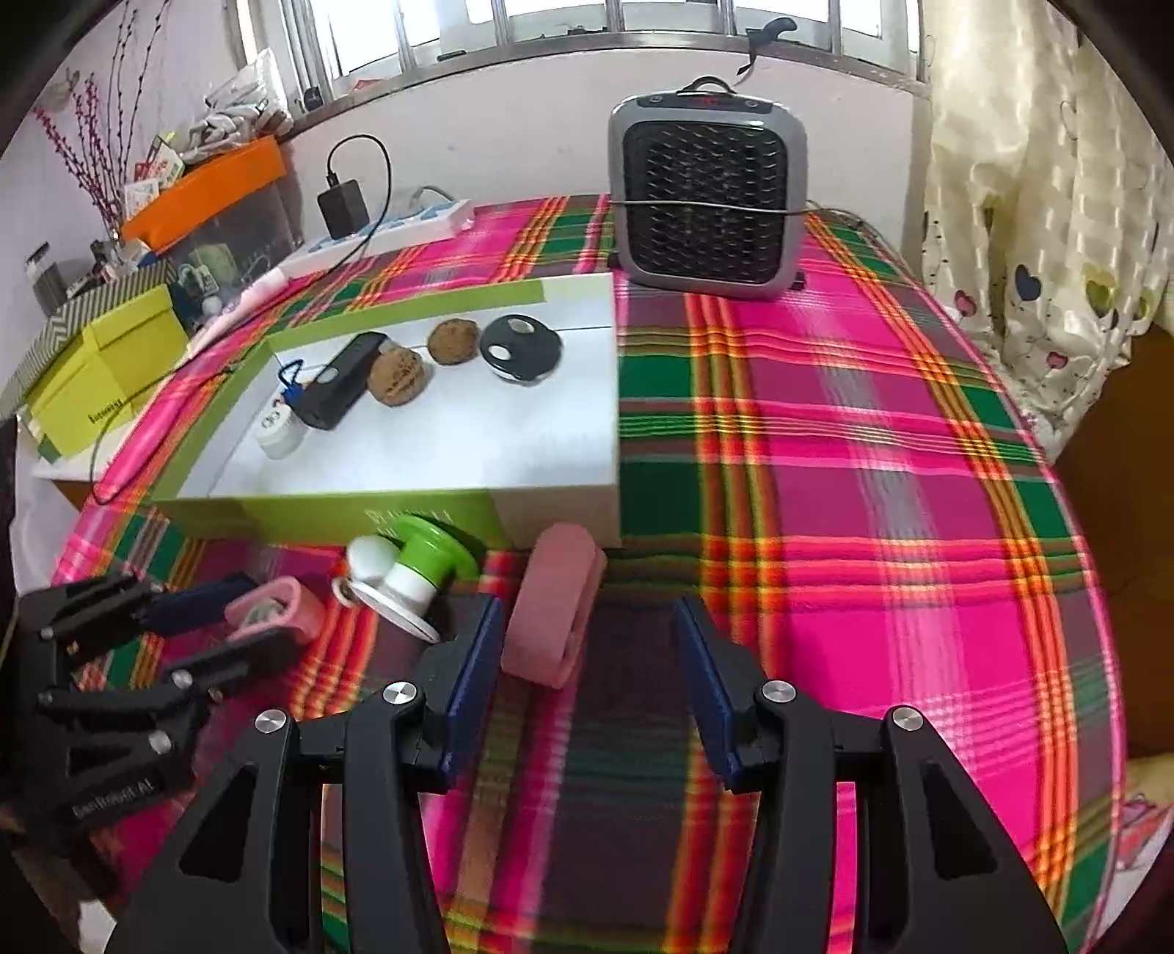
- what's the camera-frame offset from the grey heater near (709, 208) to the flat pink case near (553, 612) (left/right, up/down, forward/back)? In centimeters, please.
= left: 7.9, down: 19.3, back: 8.8
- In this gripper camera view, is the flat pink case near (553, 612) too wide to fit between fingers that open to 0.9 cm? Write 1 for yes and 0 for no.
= 1
